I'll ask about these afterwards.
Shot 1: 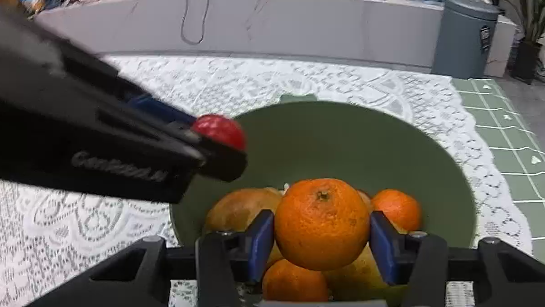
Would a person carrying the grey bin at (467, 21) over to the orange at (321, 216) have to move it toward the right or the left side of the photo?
left
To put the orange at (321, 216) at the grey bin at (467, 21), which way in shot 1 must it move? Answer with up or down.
up
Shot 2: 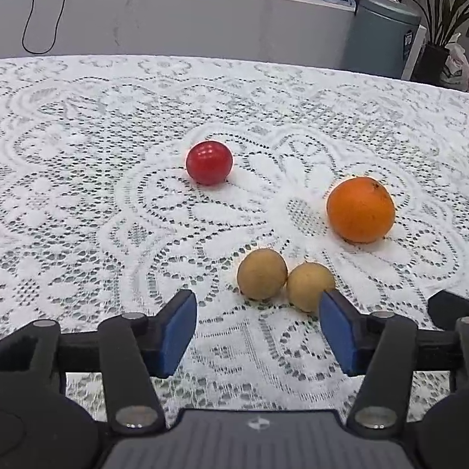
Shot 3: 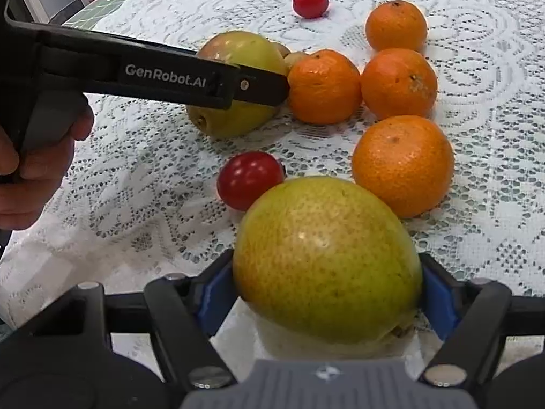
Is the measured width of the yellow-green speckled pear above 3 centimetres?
Yes.
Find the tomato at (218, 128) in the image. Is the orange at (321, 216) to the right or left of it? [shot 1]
right
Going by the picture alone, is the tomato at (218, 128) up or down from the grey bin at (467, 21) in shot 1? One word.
down
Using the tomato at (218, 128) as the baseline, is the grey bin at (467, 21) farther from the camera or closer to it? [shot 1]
farther
